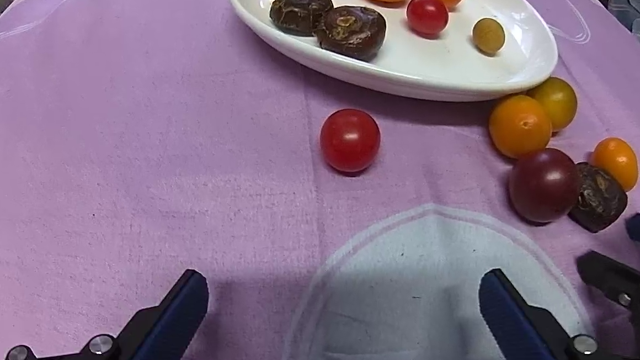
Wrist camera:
Input: Determine whether the small red tomato @ [348, 134] is down or up from the dark wrinkled fruit @ [352, 32] in the image.
Output: down
Input: Estimate the width of the small red tomato @ [348, 134]: is it above 5.4cm?
Output: no
Input: To get to the dark wrinkled fruit @ [352, 32], what vertical direction in the photo does the dark purple tomato @ [545, 181] need to move in?
Output: up
